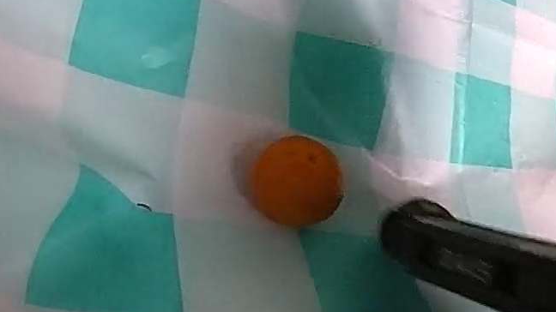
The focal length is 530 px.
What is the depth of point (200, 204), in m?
0.23
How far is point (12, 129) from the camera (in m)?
0.17
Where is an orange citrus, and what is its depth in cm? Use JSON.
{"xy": [296, 175], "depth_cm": 22.5}
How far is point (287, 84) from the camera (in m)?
0.27
